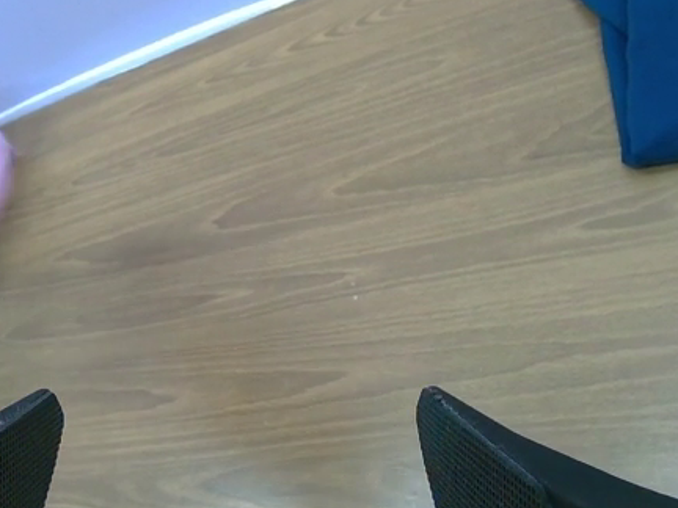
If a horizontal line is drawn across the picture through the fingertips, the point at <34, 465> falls below it.
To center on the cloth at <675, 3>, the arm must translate right.
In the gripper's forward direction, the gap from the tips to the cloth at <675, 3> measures 274 mm.
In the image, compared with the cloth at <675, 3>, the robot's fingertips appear lower.
